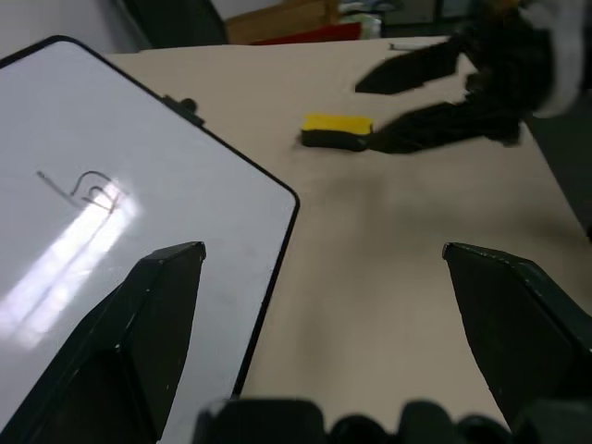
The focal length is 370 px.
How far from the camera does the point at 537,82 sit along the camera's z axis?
206 millimetres

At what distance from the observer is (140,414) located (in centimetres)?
6.4

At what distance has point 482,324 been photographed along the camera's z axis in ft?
0.272

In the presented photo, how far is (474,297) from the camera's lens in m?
0.087

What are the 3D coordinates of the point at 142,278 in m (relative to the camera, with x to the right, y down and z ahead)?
(-0.030, 0.011, 0.070)

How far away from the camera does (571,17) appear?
0.193m

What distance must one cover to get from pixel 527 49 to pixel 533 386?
205 millimetres

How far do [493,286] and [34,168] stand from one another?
203 millimetres

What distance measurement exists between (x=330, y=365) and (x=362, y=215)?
0.137m

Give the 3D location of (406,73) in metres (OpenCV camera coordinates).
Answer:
(0.081, -0.109, 0.264)

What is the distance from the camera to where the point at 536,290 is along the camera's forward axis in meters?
0.067

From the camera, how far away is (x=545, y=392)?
0.064m

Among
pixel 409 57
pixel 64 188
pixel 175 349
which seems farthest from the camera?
pixel 409 57

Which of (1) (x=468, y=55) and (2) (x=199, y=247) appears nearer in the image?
(2) (x=199, y=247)

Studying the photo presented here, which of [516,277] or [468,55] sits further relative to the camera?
[468,55]

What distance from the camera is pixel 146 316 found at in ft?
0.210

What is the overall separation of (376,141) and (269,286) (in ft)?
0.400

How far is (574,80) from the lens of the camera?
0.660ft

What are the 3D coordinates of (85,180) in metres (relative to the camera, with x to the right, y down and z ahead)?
(-0.111, -0.023, 0.191)

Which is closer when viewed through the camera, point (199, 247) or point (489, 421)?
point (489, 421)

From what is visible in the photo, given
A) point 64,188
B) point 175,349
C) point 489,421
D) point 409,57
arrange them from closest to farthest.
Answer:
point 489,421 < point 175,349 < point 64,188 < point 409,57

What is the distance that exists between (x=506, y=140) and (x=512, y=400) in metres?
0.215

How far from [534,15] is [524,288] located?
0.673ft
